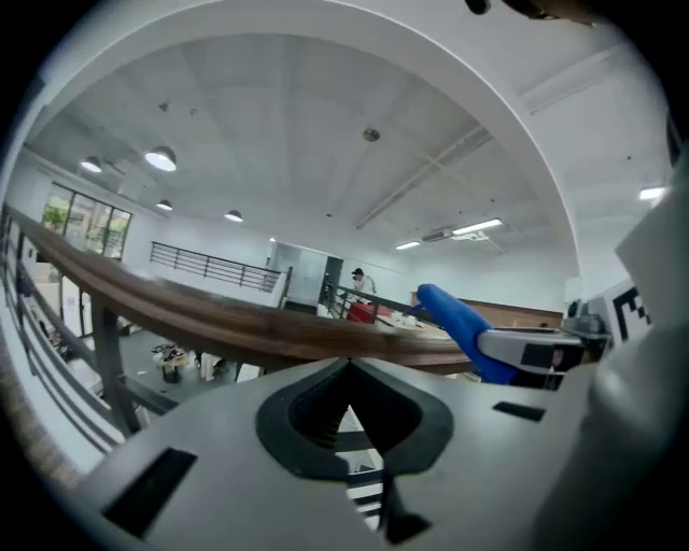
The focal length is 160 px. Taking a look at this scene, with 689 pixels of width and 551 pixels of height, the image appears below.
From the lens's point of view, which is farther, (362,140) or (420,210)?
(420,210)

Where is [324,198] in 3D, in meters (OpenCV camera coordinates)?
(-0.737, -2.527, 4.959)

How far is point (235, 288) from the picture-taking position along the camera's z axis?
5.369 m

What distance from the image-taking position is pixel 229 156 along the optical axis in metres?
3.070

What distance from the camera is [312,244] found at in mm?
6193

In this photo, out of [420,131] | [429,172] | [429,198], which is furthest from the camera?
[429,198]

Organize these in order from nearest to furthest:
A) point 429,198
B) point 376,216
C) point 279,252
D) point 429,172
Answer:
point 429,172
point 429,198
point 376,216
point 279,252

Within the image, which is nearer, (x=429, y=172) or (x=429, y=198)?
(x=429, y=172)

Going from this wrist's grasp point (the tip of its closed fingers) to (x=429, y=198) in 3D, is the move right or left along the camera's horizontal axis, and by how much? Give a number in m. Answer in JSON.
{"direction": "right", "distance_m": 1.924}

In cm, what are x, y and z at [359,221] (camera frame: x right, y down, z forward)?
(45.4, -215.0, 613.6)

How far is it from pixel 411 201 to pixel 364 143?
191.9 centimetres

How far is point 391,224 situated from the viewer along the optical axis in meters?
5.419

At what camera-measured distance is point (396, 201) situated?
3873mm

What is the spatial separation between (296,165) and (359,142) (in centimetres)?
176.4

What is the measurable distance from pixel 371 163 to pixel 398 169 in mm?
573

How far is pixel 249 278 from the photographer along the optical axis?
18.505 feet

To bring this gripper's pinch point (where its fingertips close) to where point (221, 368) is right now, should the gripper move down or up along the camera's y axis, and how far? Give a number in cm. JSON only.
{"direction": "down", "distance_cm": 303.9}

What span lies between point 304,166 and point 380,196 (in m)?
2.130

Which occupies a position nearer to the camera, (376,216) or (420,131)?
(420,131)

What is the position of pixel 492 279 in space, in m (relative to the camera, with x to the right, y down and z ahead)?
(4.010, 0.082, 3.630)

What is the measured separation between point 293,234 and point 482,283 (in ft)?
21.581

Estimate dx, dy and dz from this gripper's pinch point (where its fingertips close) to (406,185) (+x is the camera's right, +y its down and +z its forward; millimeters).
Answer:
(1257, -2004, 3013)

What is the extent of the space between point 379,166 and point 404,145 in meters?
0.775

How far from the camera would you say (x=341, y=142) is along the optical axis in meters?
2.599

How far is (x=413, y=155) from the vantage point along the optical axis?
2449mm

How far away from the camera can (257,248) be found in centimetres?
580.3

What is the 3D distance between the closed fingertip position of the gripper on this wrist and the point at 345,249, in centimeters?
647.6
